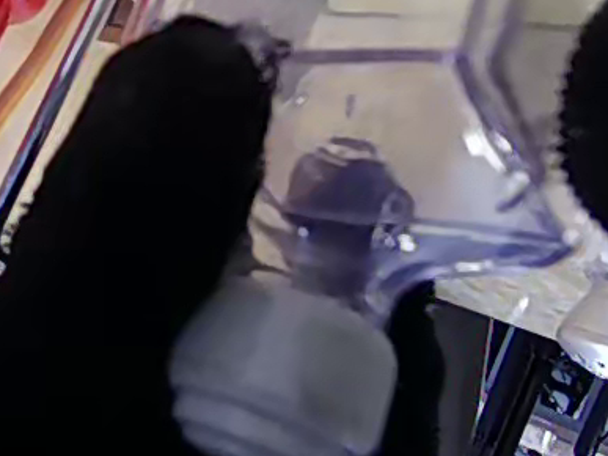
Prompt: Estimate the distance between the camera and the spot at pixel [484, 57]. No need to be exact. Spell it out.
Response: Ten centimetres

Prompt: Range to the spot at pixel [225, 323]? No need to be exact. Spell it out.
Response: Nine centimetres

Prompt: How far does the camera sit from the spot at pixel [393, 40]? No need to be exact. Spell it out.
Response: Ten centimetres

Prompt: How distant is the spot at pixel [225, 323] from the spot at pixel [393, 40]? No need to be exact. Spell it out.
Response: Four centimetres

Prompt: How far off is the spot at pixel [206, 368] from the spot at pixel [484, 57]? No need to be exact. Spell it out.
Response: Five centimetres

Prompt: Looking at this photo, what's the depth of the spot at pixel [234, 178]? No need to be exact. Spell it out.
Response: Nine centimetres

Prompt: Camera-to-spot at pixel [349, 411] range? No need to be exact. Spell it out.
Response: Nine centimetres

